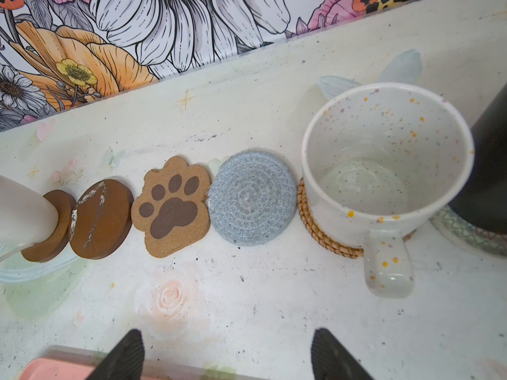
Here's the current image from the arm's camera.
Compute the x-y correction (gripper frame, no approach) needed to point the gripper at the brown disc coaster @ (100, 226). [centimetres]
left: 17.2, down: 9.0
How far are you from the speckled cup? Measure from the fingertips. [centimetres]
19.8
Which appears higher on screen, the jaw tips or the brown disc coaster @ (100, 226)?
the brown disc coaster @ (100, 226)
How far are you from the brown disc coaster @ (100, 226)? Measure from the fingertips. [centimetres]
29.9
